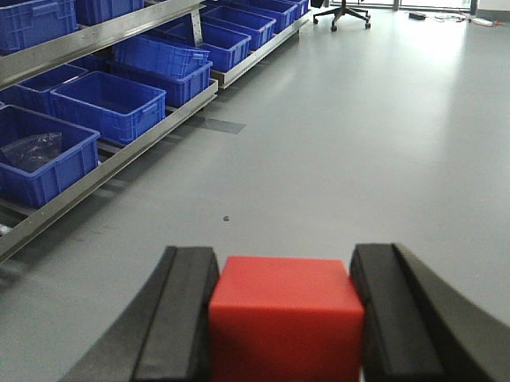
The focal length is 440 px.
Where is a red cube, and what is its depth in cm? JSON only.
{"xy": [288, 317], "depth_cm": 9.5}
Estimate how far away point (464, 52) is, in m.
3.504
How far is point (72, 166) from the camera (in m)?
1.639
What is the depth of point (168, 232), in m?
1.764
